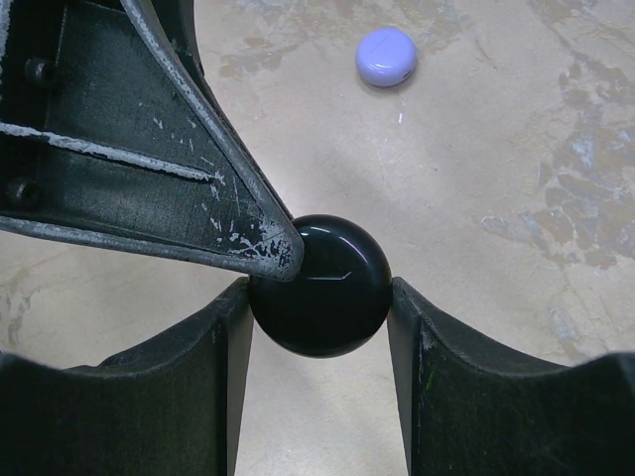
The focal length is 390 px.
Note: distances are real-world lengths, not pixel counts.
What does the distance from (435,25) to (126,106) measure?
0.316m

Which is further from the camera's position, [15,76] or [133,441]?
[15,76]

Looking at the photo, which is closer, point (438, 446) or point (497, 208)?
point (438, 446)

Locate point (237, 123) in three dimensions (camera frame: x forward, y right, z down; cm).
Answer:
(33.8, -7.5, -10.4)

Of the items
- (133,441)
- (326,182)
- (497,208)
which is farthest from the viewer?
(326,182)

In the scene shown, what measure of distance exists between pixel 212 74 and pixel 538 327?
33.9 cm

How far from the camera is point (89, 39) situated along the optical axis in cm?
9.8

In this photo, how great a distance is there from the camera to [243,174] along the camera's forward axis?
0.108 m

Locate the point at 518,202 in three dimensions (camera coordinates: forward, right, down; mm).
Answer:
(286, 144, -30)

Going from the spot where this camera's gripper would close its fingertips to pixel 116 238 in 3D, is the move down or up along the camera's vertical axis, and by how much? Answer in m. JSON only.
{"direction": "up", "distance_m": 0.017}

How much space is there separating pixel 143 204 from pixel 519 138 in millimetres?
287

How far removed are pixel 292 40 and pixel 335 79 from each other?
0.062m

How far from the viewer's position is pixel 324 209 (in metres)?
0.307

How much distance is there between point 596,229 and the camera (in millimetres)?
273

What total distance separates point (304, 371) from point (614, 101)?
31.1cm

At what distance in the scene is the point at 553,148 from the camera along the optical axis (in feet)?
0.961

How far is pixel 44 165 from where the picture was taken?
10.0 centimetres

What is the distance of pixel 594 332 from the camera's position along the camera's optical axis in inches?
10.12

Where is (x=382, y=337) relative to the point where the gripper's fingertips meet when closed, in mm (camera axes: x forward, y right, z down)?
(126, 43, 51)

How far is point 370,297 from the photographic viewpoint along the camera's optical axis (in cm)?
12.5

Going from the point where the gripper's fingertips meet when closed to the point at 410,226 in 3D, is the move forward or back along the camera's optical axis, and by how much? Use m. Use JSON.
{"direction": "forward", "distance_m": 0.144}

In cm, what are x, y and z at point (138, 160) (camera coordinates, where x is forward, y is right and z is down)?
(10.2, -4.9, -2.2)

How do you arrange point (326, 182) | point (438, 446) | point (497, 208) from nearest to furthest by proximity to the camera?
1. point (438, 446)
2. point (497, 208)
3. point (326, 182)

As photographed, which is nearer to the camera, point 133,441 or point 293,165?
point 133,441

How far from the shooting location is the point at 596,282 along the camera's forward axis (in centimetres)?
26.5

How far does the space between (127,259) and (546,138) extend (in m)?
0.347

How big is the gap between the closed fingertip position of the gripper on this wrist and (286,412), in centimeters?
16.3
